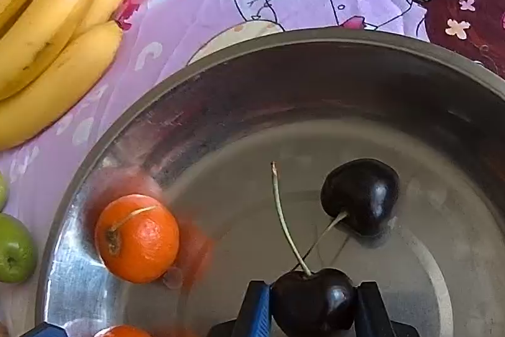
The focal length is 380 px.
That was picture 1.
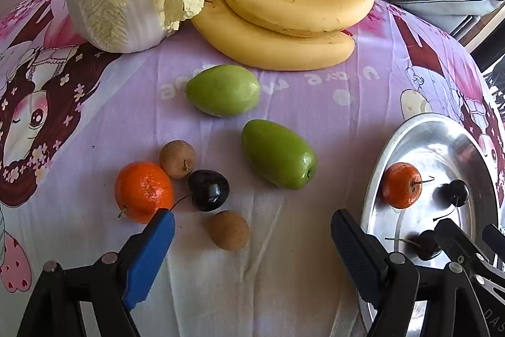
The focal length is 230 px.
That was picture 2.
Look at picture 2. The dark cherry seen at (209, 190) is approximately 2.5 centimeters in width.
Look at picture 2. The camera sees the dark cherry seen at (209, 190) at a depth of 14.0 centimeters.
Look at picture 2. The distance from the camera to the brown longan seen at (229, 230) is 13.2 centimeters.
